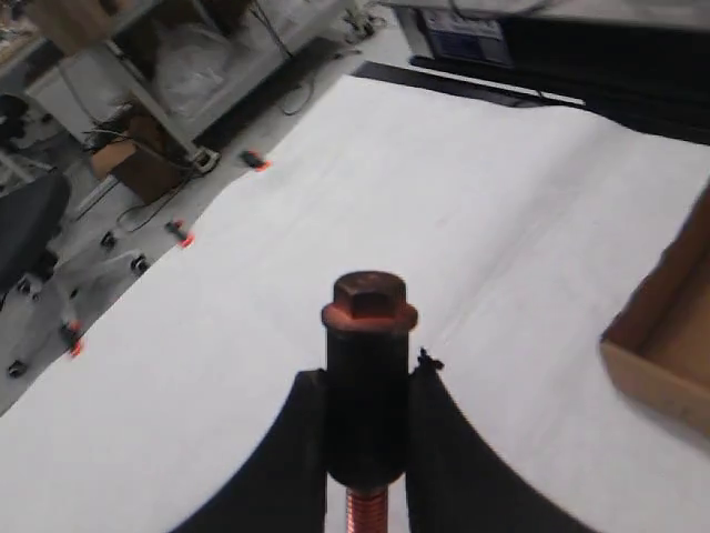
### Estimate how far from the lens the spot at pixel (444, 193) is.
approx. 507 mm

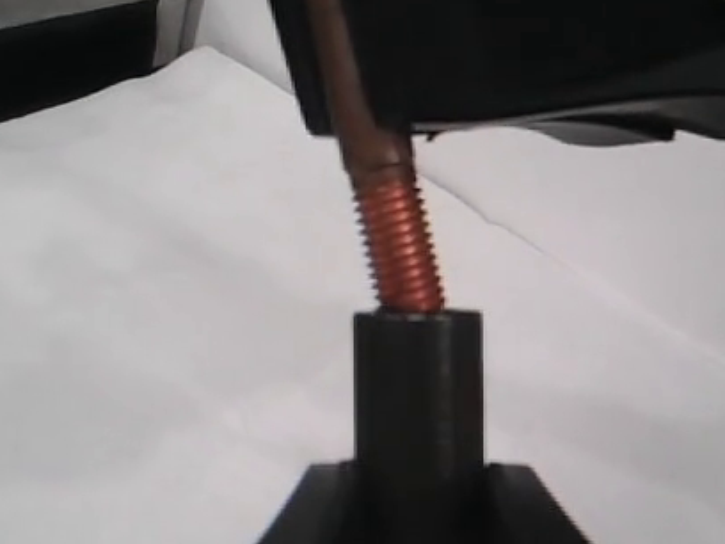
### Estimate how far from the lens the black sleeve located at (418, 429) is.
approx. 116 mm

